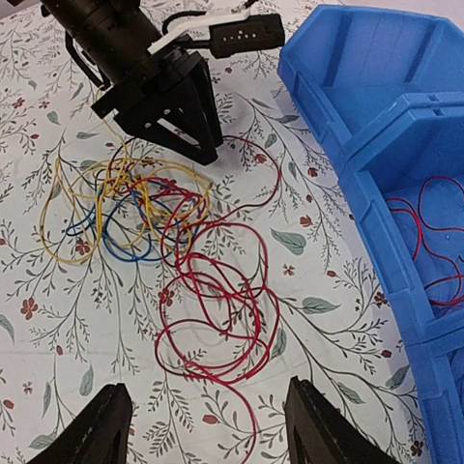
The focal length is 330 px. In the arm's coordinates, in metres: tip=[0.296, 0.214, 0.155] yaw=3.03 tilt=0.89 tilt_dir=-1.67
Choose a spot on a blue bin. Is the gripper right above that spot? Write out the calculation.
Blue bin: pixel (349, 65)
Spot straight below the gripper: (207, 387)
Offset right in the picture ~ 0.173 m
Offset up in the picture ~ 0.317 m
Picture right, in the arm's axes = (cos(yaw), sin(yaw)) = (cos(3.03), sin(3.03)) = (-0.994, 0.111)
Picture up, in the arm's axes = (-sin(yaw), cos(yaw)) = (-0.111, -0.994)
Move = offset right * picture right + offset up * picture up = 0.173 * (-0.994, 0.111) + 0.317 * (-0.111, -0.994) = (-0.207, -0.296) m
Goal = tip + move = (0.296, 0.214) + (-0.207, -0.296) = (0.089, -0.082) m
Distance to move = sqrt((-0.207)**2 + (-0.296)**2) = 0.361 m
Lined up (within 0.02 m)? 0.361 >= 0.02, so no
